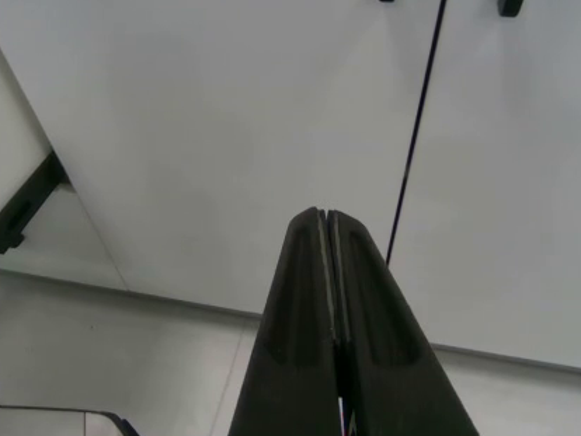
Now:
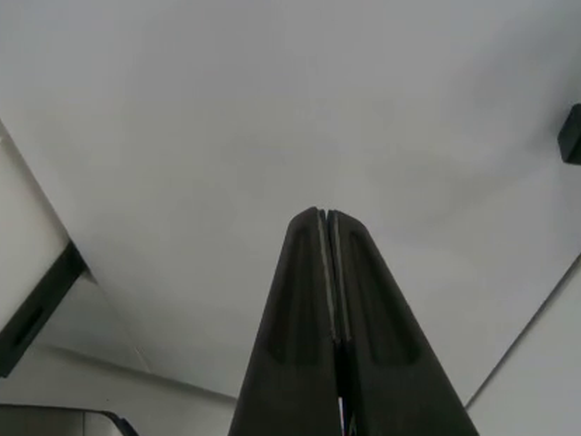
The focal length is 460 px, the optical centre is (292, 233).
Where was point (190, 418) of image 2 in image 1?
[165, 335]
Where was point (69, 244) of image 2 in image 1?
[51, 152]
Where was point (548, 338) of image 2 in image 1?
[429, 186]
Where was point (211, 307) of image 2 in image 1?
[172, 202]
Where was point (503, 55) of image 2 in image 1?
out of view
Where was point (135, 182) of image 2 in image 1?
[101, 78]
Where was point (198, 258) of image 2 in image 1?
[157, 150]
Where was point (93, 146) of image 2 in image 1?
[66, 46]
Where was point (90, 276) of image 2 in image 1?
[70, 187]
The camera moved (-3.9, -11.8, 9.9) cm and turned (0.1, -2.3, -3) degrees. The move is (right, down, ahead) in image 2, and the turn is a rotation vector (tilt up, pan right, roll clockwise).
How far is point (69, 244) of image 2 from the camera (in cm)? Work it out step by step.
In image 1: (51, 152)
Lens distortion: small
Without the rotation = (51, 152) rotated by (-0.1, 2.3, 3) degrees = (79, 143)
Shift in y = 143 - 244 = -101 px
Pixels from centre = 143 - 233 = -90 px
Depth = (focal length * move down - pixels from centre * move ahead) / shift = (460 * (-11.8) - (-90) * 9.9) / (-101) = (-5428 - (-891)) / (-101) = -4537 / (-101) = 44.9 cm
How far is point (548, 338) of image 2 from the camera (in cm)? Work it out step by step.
In image 1: (429, 186)
Lens distortion: small
Without the rotation = (429, 186) rotated by (-0.1, 2.3, 3) degrees = (452, 194)
Shift in y = 194 - 338 = -144 px
Pixels from centre = 194 - 233 = -39 px
Depth = (focal length * move down - pixels from centre * move ahead) / shift = (460 * (-11.8) - (-39) * 9.9) / (-144) = (-5428 - (-386.1)) / (-144) = -5041.9 / (-144) = 35.0 cm
